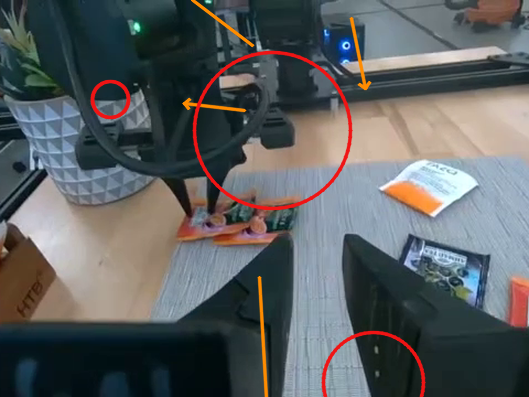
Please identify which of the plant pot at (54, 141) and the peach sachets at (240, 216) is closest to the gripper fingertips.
the peach sachets

